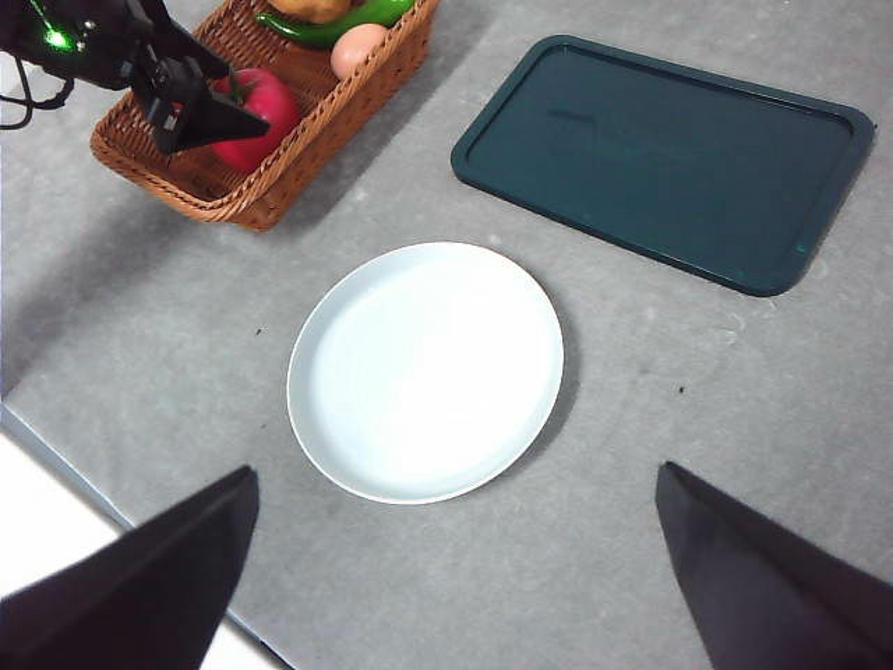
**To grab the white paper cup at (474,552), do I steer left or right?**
I'd need a view that shows the white paper cup, and this one doesn't.

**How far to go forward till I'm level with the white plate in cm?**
The remaining forward travel before the fingers are even with the white plate is 27.9 cm.

